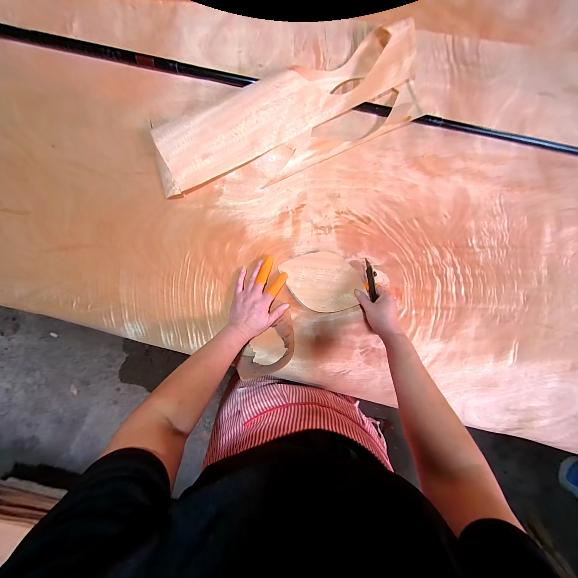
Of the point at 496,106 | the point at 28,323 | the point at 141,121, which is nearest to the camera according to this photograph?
the point at 141,121

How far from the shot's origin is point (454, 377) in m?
0.55

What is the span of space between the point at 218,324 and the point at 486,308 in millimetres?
584

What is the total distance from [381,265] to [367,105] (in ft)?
1.05

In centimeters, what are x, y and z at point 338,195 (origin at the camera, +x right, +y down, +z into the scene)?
(10.2, -19.1, 50.2)

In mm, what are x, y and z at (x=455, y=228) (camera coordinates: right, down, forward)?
(357, -131, 525)

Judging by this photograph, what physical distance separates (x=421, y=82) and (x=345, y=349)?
569 millimetres

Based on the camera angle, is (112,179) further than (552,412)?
No

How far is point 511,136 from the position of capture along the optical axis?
1.715ft

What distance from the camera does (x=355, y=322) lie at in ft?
1.72

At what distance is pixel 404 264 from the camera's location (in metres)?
0.52

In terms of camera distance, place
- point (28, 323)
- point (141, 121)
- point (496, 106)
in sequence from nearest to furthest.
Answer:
point (141, 121)
point (496, 106)
point (28, 323)

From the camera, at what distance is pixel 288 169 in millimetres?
489

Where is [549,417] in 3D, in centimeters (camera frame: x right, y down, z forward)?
(59.7, 29.4, 56.1)

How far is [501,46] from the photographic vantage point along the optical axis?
20.41 inches

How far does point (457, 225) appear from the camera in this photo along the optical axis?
1.724 feet

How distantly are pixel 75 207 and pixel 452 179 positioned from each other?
75.2 centimetres

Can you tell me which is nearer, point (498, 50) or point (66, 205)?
point (66, 205)

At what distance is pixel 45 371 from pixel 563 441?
1.90 meters

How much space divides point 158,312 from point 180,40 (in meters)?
0.52

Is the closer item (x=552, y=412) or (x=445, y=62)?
(x=445, y=62)

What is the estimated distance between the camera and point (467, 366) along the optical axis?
1.790 ft

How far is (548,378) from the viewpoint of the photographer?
0.55m
